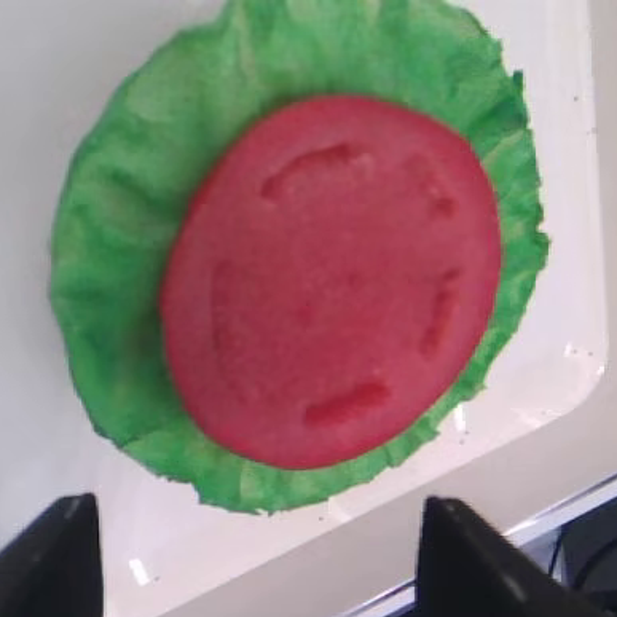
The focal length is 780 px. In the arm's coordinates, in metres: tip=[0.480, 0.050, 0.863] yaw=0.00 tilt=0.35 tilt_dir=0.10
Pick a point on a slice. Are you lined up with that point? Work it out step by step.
Slice: pixel (330, 282)
Going straight down, the gripper lands at: (174, 402)
Offset right in the picture ≈ 0.035 m
Offset up in the picture ≈ 0.024 m
Picture right, in the arm's axes = (cos(yaw), sin(yaw)) = (cos(0.00), sin(0.00)) = (1.000, 0.000)
Picture up, in the arm's axes = (-sin(yaw), cos(yaw)) = (0.000, 1.000)
Move = offset right × picture right + offset up × picture up = 0.035 × (1.000, 0.000) + 0.024 × (0.000, 1.000) = (0.035, 0.024) m
Goal = tip + move = (0.480, 0.050) + (0.035, 0.024) = (0.515, 0.074) m
Distance to move = √(0.035² + 0.024²) = 0.042 m
Lined up (within 0.02 m)? 0.042 ≥ 0.02, so no
